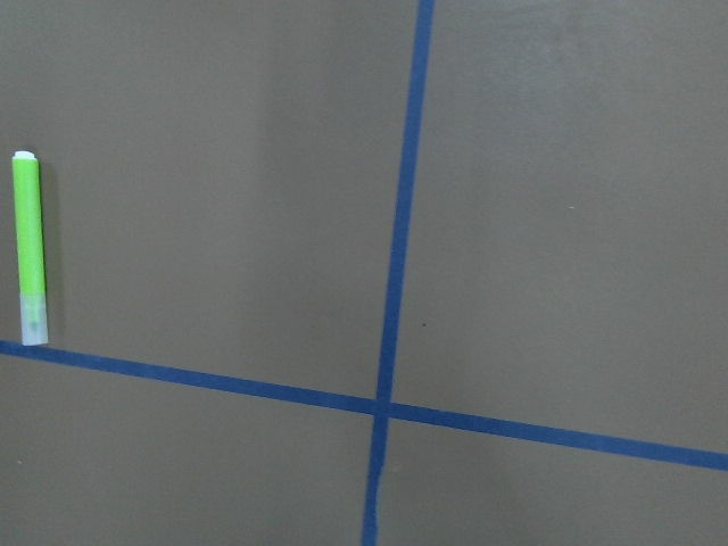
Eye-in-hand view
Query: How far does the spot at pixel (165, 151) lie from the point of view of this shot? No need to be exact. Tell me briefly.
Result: The camera is separated from the spot at pixel (165, 151) by 36 cm.
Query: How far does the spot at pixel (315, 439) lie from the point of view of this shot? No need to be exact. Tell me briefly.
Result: The camera is separated from the spot at pixel (315, 439) by 35 cm.
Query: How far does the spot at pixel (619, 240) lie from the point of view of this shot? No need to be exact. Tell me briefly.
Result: The camera is separated from the spot at pixel (619, 240) by 31 cm.
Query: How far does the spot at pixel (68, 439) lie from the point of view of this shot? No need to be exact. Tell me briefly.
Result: The camera is separated from the spot at pixel (68, 439) by 37 cm.
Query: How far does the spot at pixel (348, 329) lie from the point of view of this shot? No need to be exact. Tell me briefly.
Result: The camera is separated from the spot at pixel (348, 329) by 34 cm.
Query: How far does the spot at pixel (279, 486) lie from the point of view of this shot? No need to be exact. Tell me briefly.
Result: The camera is separated from the spot at pixel (279, 486) by 35 cm.
